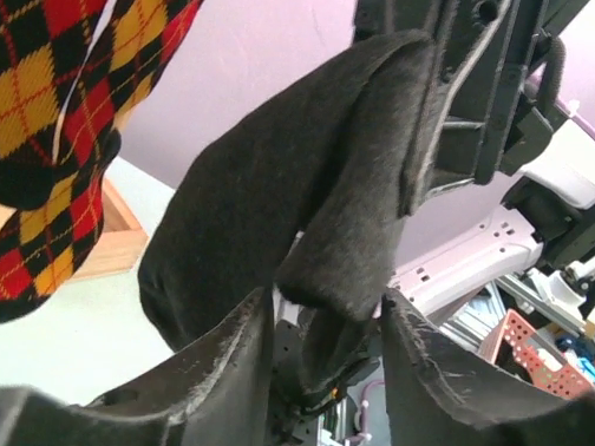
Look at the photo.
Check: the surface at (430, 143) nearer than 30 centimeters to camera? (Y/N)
Y
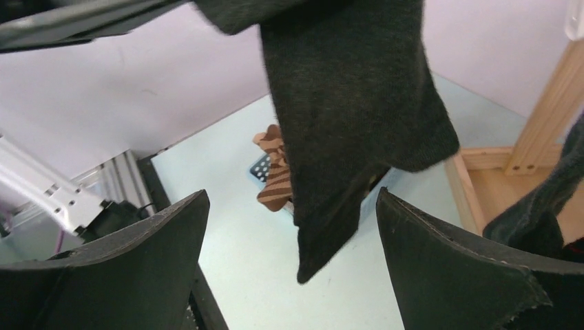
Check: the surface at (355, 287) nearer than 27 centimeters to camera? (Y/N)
N
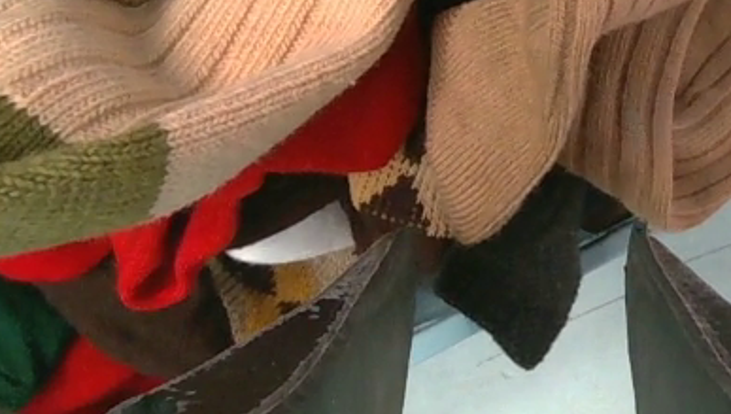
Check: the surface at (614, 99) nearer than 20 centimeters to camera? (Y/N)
Y
